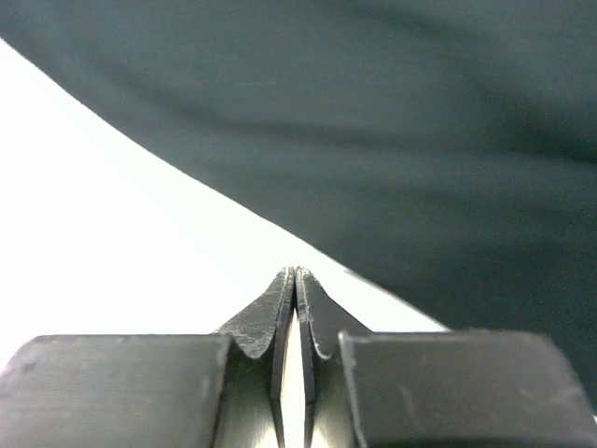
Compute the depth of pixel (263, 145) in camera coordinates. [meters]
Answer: Approx. 0.153 meters
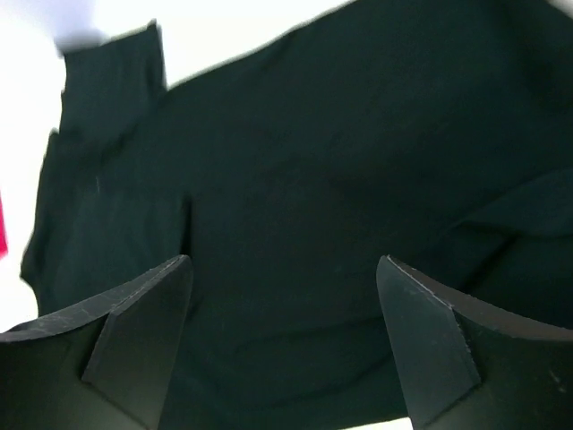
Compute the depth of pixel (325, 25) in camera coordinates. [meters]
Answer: Approx. 0.341 meters
